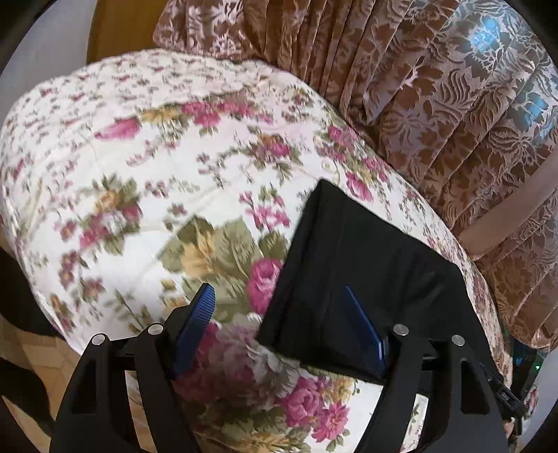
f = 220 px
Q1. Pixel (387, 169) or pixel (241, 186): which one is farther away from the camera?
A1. Pixel (387, 169).

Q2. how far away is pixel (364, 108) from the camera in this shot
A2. Approximately 42.4 centimetres.

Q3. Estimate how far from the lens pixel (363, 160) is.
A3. Approximately 41.3 centimetres.

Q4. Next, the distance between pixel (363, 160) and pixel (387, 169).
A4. Approximately 9.5 centimetres.

